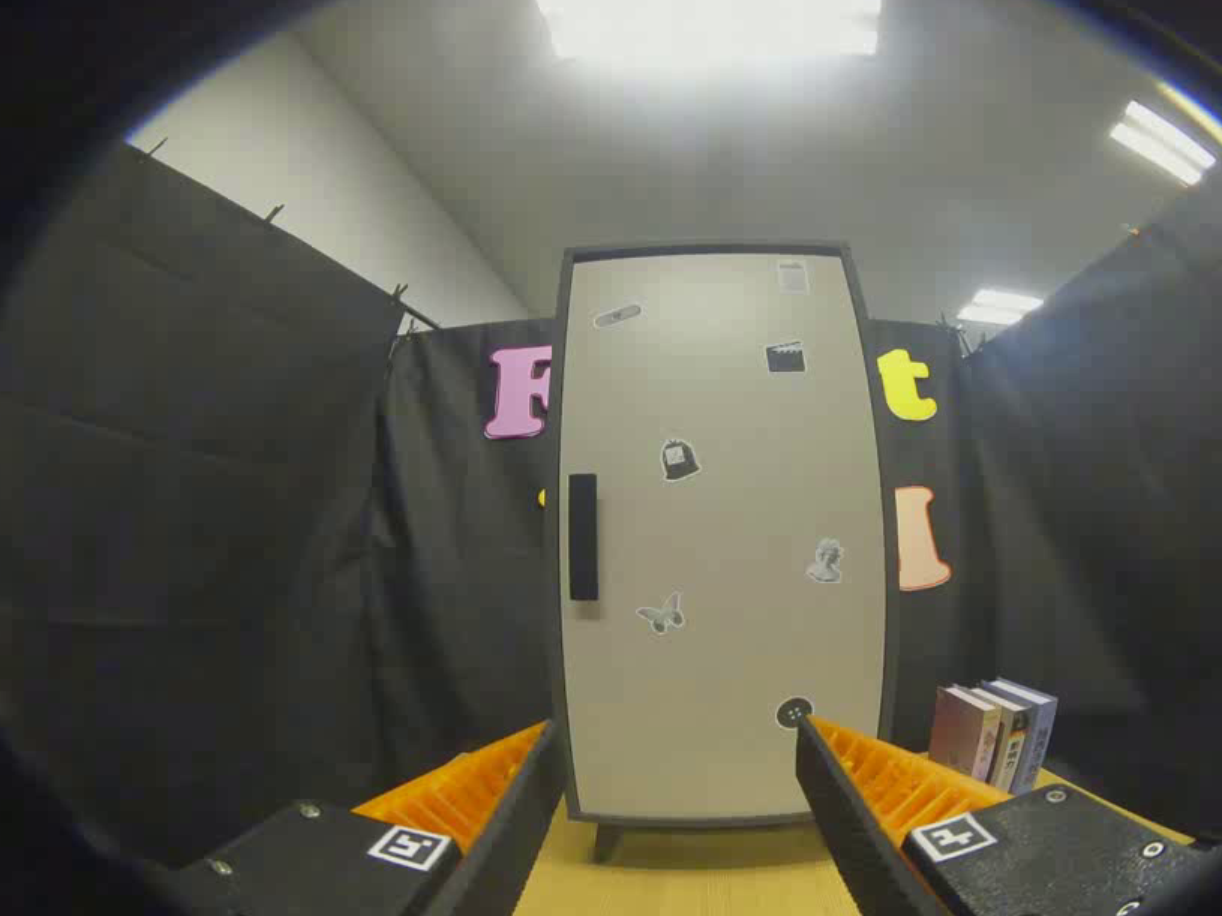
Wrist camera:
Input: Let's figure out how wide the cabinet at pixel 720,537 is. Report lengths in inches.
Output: roughly 13.3 in
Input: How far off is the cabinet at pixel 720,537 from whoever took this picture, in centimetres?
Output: About 48.5 cm.
